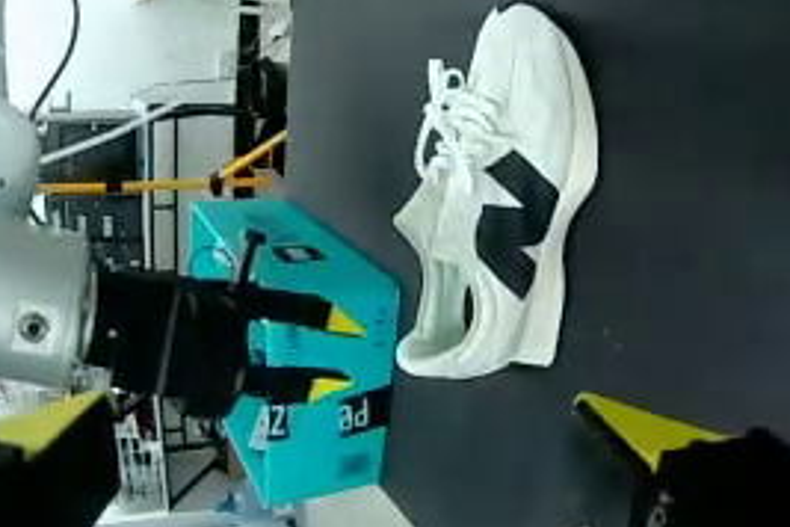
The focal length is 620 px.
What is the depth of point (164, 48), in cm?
334.7
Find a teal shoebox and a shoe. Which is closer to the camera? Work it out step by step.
Teal shoebox: pixel (323, 445), depth: about 68.8 cm
Shoe: pixel (507, 140), depth: about 42.8 cm
Depths: 42.8 < 68.8
Closer: shoe
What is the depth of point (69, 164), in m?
2.822
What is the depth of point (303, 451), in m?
0.678
